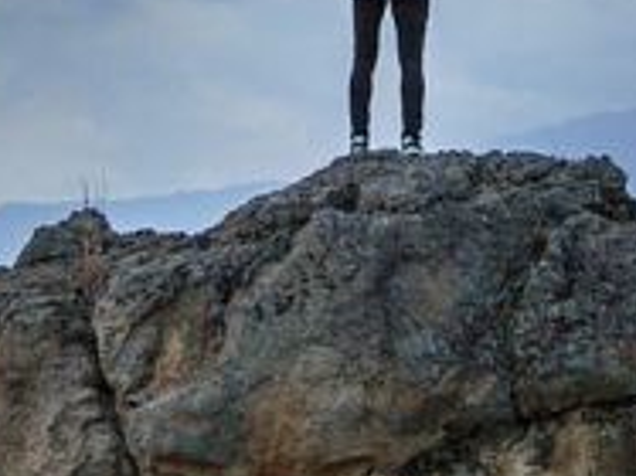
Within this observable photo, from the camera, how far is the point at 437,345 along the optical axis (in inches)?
707

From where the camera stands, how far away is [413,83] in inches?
847

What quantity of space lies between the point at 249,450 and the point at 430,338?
4.35ft

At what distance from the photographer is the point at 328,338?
710 inches

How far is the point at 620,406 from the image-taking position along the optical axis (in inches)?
699

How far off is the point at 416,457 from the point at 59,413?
242cm

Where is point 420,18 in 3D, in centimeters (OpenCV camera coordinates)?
(76, -164, 2147)

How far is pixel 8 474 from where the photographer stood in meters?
18.7

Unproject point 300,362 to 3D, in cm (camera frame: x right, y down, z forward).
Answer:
(-11, 77, 1803)

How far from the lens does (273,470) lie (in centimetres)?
1803

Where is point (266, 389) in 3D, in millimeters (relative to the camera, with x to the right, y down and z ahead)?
(-319, 944, 18053)

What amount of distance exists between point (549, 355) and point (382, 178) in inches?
79.6

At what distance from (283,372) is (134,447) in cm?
112

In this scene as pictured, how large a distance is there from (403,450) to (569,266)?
161cm

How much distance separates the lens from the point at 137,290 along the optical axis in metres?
18.8

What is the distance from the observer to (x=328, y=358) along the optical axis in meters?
18.0

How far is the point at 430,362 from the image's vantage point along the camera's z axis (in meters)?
17.9

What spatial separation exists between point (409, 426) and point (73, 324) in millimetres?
2545
